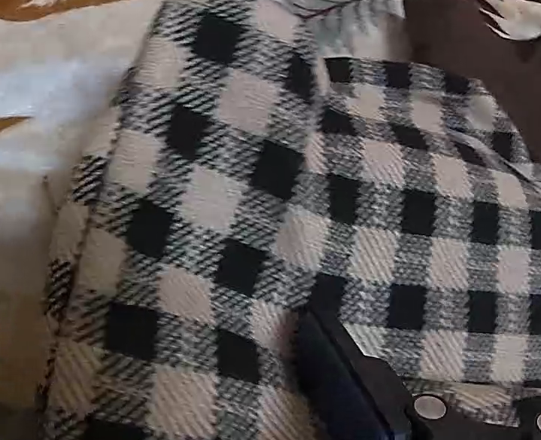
Q1. Can you tell if the spot at (428, 278) is more than 7.6cm away from the camera?
A1. Yep

Q2. is the large garment at (338, 226) further away than 21cm from cam
A2. Nope

Q3. Compare the spot at (440, 35) with the spot at (433, 197): which one is closer to the camera?
A3. The spot at (433, 197)

